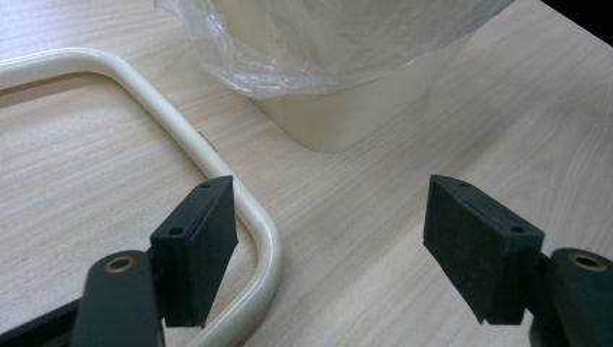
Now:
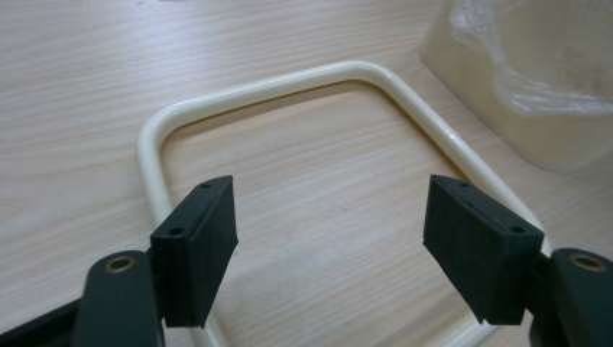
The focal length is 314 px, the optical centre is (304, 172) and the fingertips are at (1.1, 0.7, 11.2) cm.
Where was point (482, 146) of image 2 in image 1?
[247, 135]
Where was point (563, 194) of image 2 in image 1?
[334, 176]
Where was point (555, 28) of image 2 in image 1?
out of view
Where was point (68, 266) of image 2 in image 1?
out of view
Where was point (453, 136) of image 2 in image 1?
[189, 132]
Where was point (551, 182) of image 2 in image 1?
[323, 165]
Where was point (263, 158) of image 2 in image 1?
out of view
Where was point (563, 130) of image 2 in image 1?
[313, 108]
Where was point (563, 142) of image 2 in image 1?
[320, 120]
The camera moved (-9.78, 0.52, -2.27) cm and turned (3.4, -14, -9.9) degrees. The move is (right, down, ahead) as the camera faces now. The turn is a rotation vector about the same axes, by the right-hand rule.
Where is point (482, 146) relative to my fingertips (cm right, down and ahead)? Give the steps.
Same point in image 1: (247, 135)
Lens distortion: small
Corrected for the turn = (247, 135) rotated by (-3.4, 14, 9.9) degrees = (330, 152)
Disparity in x = 330 - 482 = -152 px
Pixels from centre = 330 - 304 = 26 px
Depth = (focal length · move right - pixels from centre · move ahead) / disparity = (314 · (-9.78) - 26 · (-2.27)) / (-152) = (-3070.92 - (-59.02)) / (-152) = -3011.9 / (-152) = 19.8 cm
Right of the camera = (x - centre x) · depth / focal length = (482 - 304) · 19.8 / 314 = 11.2 cm
Down from the camera = (y - centre y) · depth / focal length = (146 - 172) · 19.8 / 314 = -1.6 cm
From the fingertips = (right, down, depth) - fingertips = (11.2, -1.6, 19.8) - (1.1, 0.7, 11.2) = (10.1, -2.3, 8.6) cm
Between the fingers? no
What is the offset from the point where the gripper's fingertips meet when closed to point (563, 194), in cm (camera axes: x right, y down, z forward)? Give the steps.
Same point in image 1: (334, 176)
Lens distortion: small
Corrected for the turn = (334, 176) rotated by (-3.4, 14, 9.9) degrees = (412, 208)
Disparity in x = 412 - 563 = -151 px
Pixels from centre = 412 - 304 = 108 px
Depth = (focal length · move right - pixels from centre · move ahead) / disparity = (314 · (-9.78) - 108 · (-2.27)) / (-151) = (-3070.92 - (-245.16)) / (-151) = -2825.76 / (-151) = 18.7 cm
Right of the camera ≈ 15.6 cm
Down from the camera ≈ 1.3 cm
From the fingertips = (right, down, depth) - fingertips = (15.6, 1.3, 18.7) - (1.1, 0.7, 11.2) = (14.5, 0.6, 7.5) cm
Between the fingers? no
